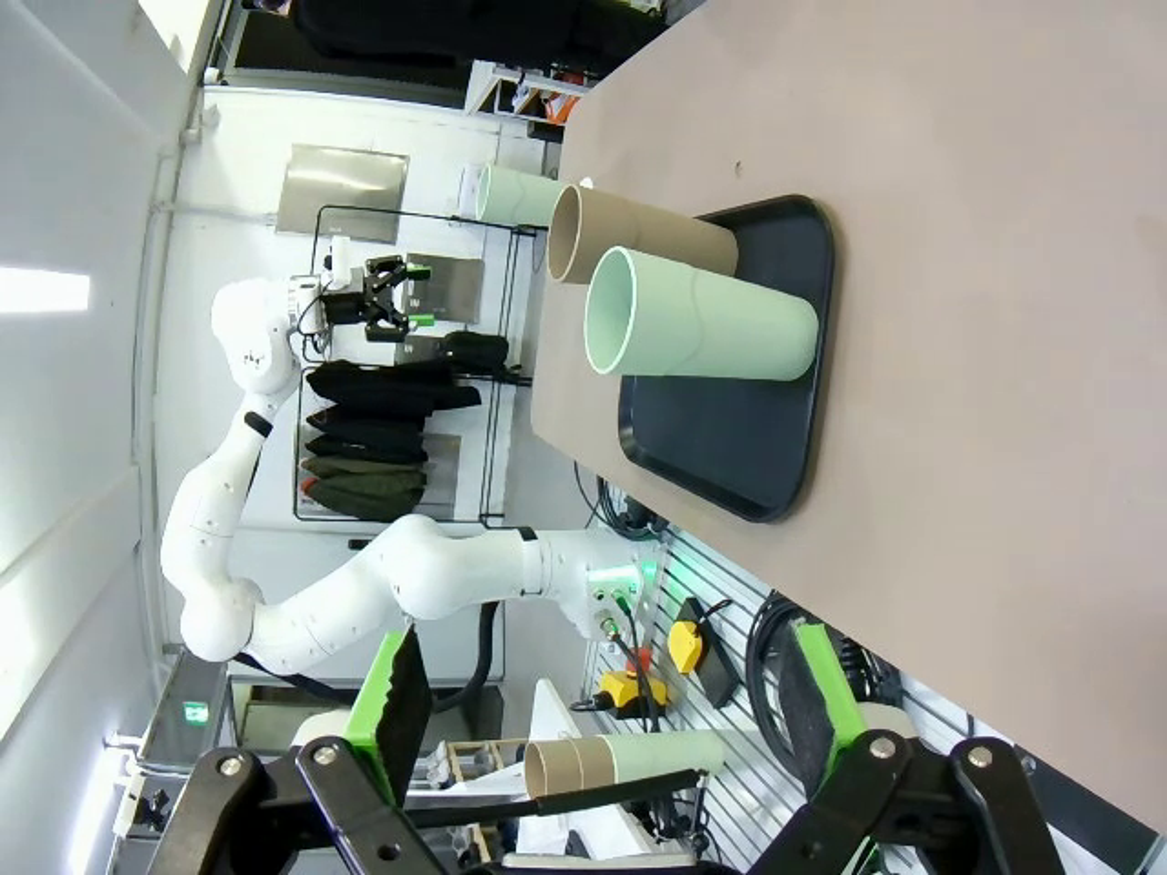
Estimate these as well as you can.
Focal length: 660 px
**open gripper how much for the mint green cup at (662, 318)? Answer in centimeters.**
roughly 7.3 centimeters

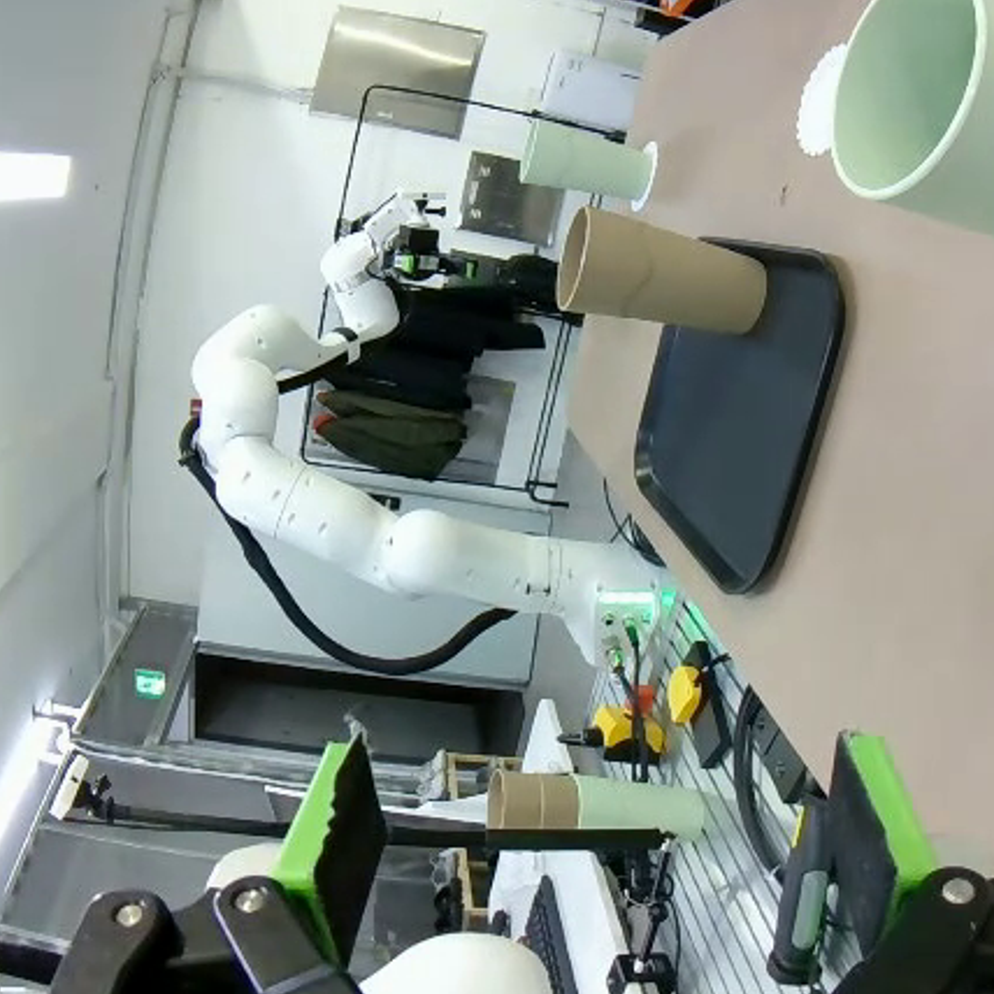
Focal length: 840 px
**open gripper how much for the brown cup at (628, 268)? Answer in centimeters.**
roughly 7.0 centimeters

